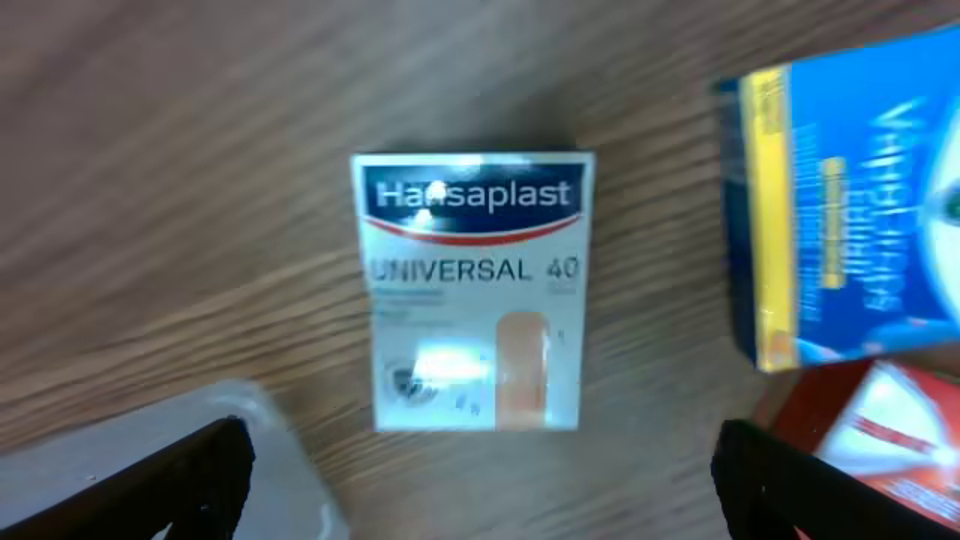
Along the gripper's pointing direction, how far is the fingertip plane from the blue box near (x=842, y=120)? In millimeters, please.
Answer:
92 mm
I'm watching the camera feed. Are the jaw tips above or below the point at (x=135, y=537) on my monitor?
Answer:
above
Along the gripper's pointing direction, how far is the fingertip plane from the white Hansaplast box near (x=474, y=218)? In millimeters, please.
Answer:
83 mm
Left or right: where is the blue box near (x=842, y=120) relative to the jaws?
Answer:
right
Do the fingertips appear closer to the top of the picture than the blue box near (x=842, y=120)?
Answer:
no
